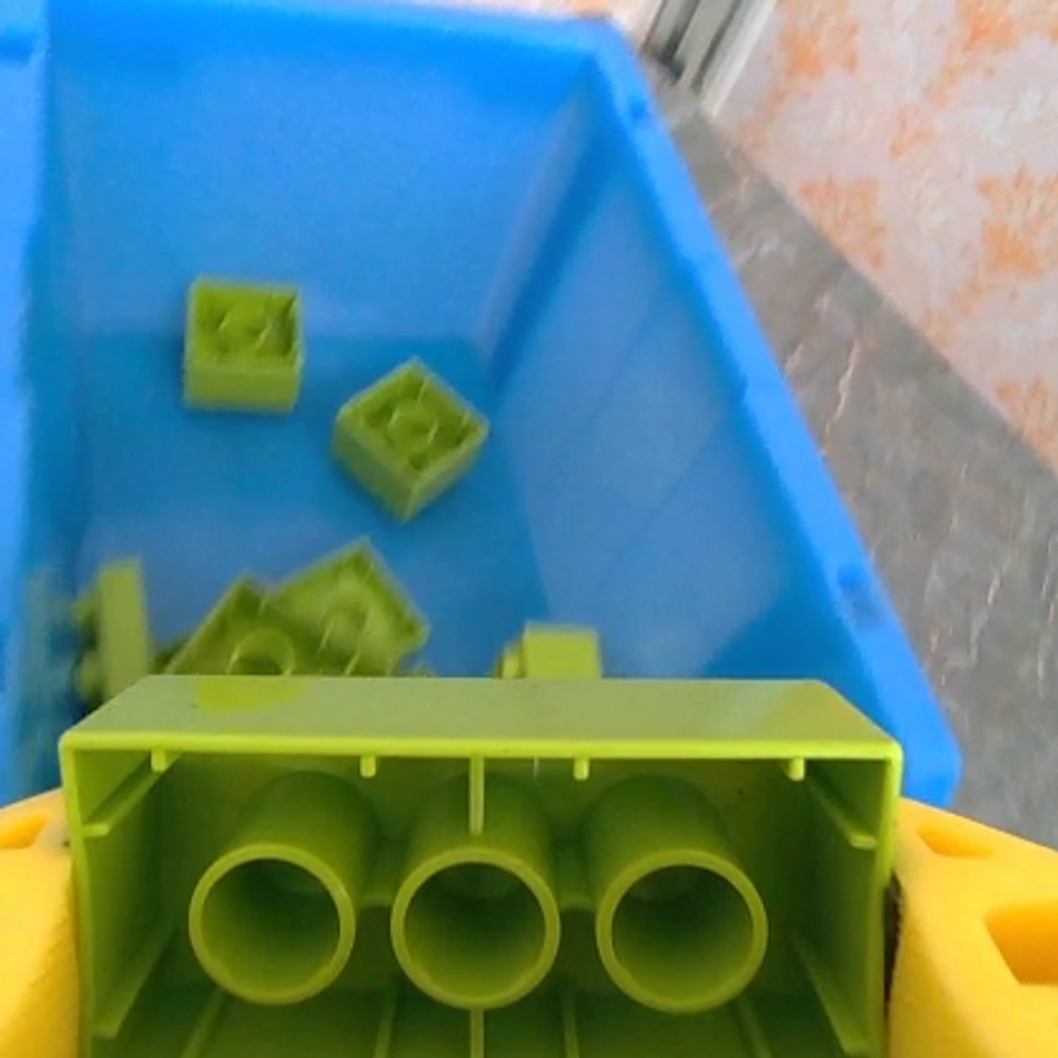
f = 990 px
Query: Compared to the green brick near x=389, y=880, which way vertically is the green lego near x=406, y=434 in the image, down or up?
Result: up
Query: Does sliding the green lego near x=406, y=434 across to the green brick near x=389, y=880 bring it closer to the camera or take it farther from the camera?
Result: closer
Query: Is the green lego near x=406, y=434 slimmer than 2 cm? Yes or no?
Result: no
